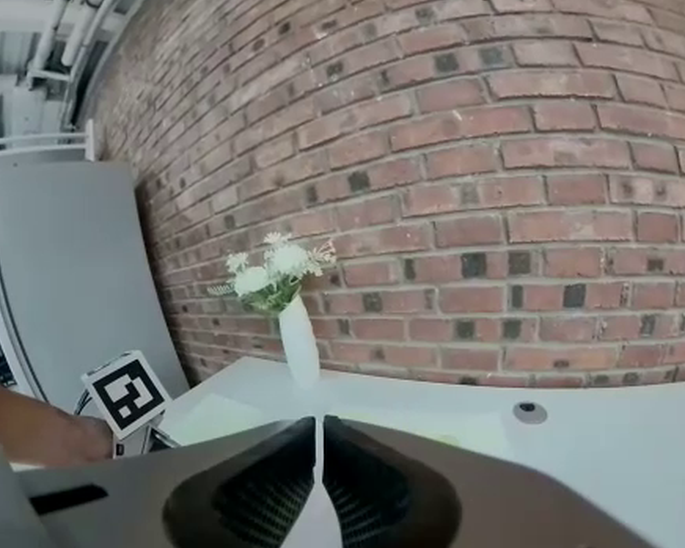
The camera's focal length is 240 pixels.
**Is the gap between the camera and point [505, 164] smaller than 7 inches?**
No

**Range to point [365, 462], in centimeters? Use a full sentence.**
In camera coordinates, point [365, 462] has a depth of 7 centimeters.

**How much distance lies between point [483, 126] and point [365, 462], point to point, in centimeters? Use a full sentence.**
The distance of point [483, 126] from point [365, 462] is about 46 centimeters.

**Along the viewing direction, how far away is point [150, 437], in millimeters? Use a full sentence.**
From where the picture was taken, point [150, 437] is about 142 millimeters away.

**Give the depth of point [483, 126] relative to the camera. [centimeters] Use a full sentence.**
Point [483, 126] sits 33 centimeters from the camera.

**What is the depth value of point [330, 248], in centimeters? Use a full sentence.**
The camera sees point [330, 248] at a depth of 48 centimeters.

